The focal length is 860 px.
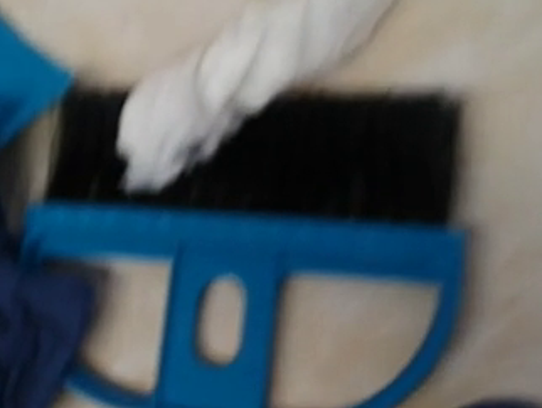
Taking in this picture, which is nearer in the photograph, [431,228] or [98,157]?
[431,228]

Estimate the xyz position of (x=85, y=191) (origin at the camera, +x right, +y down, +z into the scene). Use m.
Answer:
(-0.046, -0.003, 0.208)

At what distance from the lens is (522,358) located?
0.176m

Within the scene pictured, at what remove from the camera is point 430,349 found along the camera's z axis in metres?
0.173

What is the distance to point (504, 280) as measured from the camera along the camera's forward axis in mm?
181

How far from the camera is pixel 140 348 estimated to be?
0.657 feet

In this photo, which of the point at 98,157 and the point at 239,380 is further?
the point at 98,157

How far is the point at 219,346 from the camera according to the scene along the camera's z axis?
19.5 centimetres

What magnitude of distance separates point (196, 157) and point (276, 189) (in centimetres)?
2.0

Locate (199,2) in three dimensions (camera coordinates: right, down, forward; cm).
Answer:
(-1.8, -5.2, 21.9)

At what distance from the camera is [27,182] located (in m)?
0.220

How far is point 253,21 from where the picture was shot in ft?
0.641

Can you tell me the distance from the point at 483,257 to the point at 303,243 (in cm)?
3.9

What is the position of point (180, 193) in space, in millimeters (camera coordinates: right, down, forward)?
(-21, -3, 201)

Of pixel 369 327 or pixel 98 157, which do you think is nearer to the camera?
pixel 369 327

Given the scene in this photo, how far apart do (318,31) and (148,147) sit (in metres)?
0.049

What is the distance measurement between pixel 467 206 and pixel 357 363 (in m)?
0.042

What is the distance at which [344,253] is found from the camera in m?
0.185

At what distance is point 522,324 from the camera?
17.8 centimetres

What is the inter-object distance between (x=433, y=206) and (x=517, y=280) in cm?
2.4

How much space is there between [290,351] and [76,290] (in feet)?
0.171
